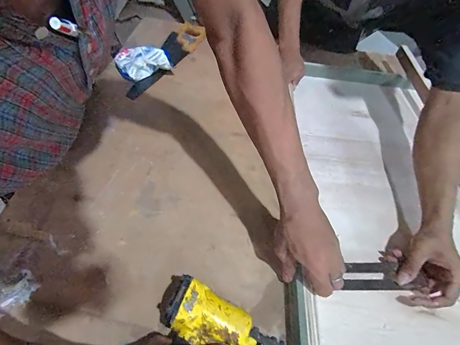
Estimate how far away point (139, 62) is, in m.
0.743
